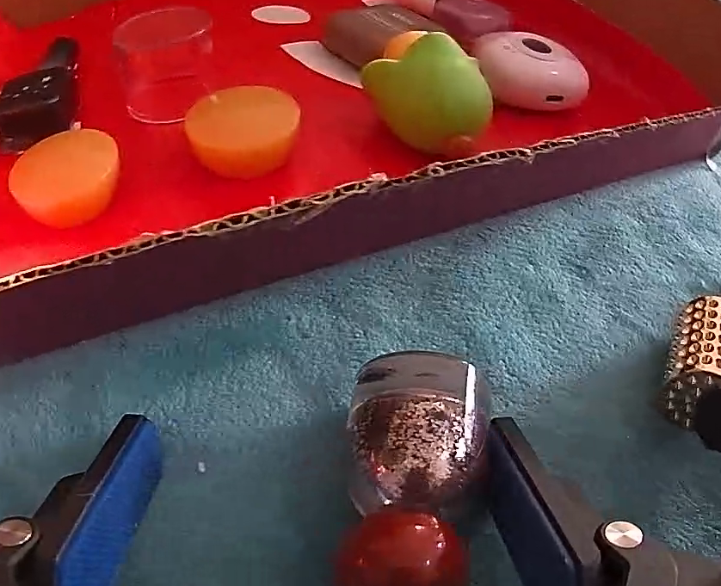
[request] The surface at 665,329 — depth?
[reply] Approx. 5.8 inches
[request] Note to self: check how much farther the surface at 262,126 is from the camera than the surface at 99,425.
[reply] Approx. 1.7 inches
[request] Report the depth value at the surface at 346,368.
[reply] Approx. 5.2 inches
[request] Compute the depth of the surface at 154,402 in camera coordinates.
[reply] Approx. 4.7 inches
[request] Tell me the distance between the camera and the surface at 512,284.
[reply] Approx. 6.0 inches
